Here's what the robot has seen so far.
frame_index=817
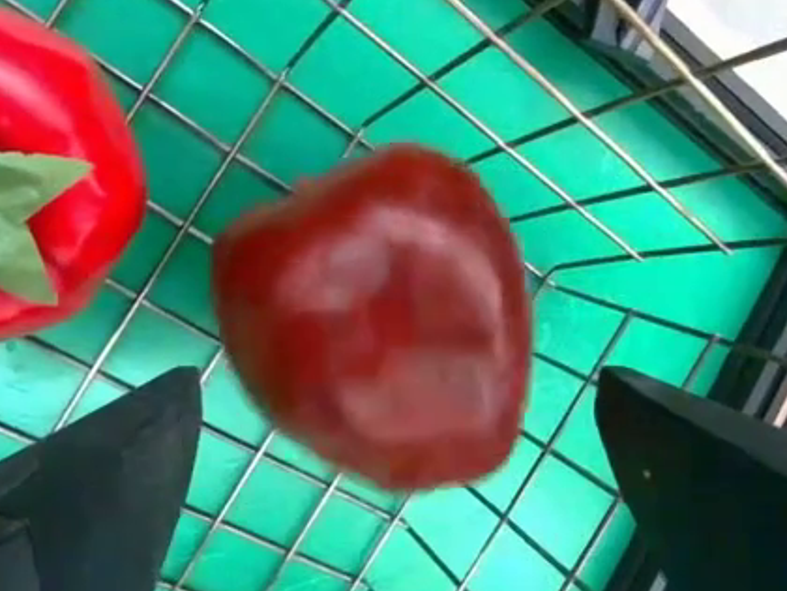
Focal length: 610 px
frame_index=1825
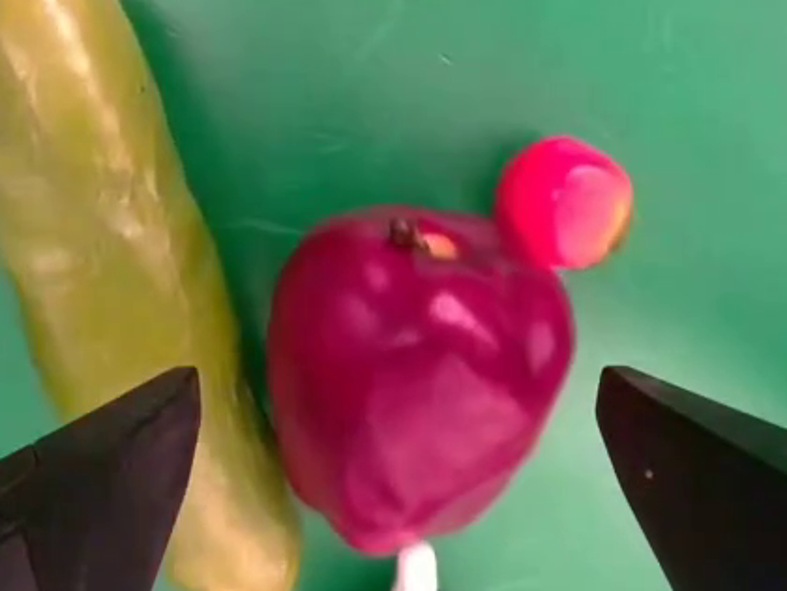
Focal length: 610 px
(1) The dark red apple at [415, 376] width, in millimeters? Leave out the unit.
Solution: 60
